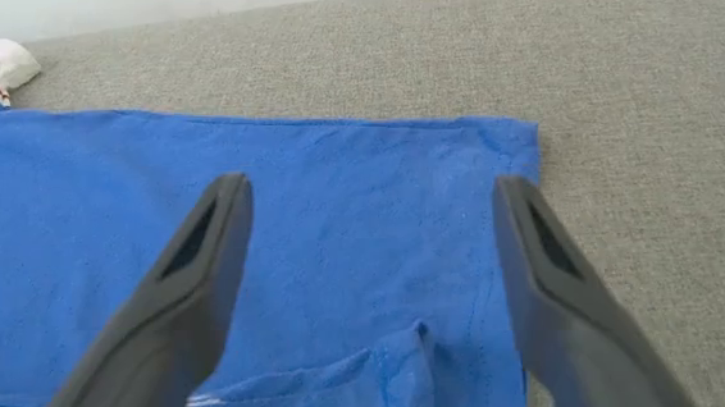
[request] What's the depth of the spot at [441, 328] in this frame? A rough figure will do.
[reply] 228 millimetres
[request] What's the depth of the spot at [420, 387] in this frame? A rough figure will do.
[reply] 213 millimetres
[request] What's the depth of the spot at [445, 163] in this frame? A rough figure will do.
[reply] 278 millimetres
